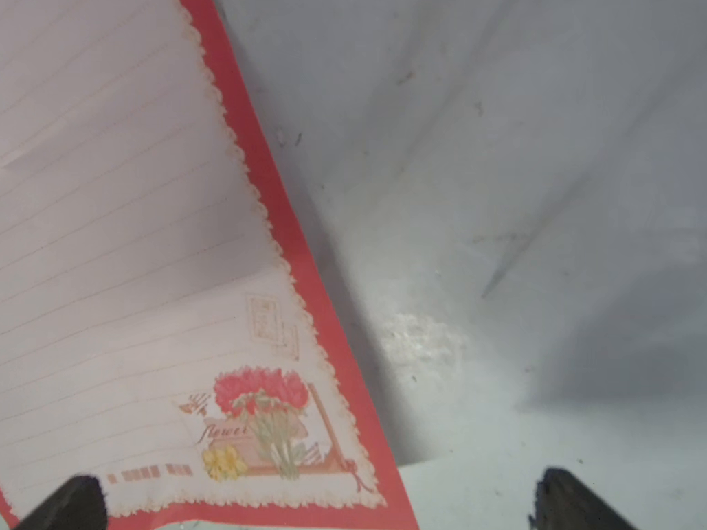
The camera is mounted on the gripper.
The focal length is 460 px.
**In three-dimensional space, how far apart are pixel (692, 2) and pixel (63, 445)? Tell me briefly.**
~219mm

**In this picture, how far from the camera is pixel (218, 294)? Tell me briefly.**
Depth: 128mm.

**What's the distance to pixel (412, 261) from the camera position? Answer in a sentence.**
Its depth is about 111mm.

